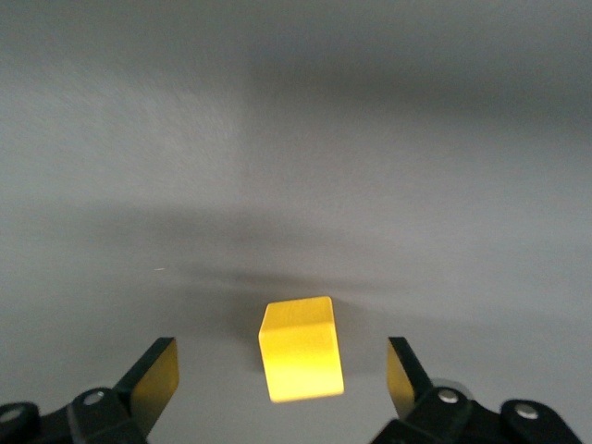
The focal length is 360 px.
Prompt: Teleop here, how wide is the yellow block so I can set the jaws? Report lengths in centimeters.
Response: 4.9 cm

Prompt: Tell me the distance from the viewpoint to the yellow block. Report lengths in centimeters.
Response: 23.1 cm

